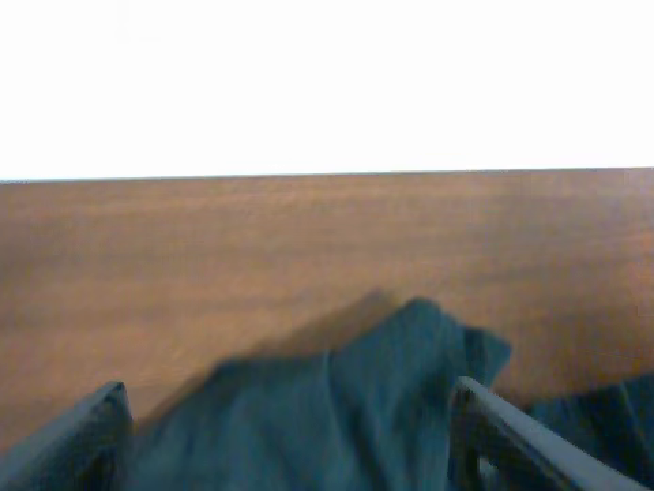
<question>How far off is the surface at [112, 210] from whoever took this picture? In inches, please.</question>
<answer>Approximately 11.5 in.</answer>
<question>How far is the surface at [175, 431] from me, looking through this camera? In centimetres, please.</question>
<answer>Approximately 23.2 cm.</answer>
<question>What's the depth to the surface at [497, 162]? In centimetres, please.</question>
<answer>Approximately 44.5 cm.</answer>
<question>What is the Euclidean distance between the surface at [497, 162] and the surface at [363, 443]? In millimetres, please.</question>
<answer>Approximately 308 mm.</answer>
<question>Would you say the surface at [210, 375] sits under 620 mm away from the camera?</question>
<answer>Yep.</answer>
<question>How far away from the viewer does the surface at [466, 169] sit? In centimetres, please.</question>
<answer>Approximately 42.2 cm.</answer>
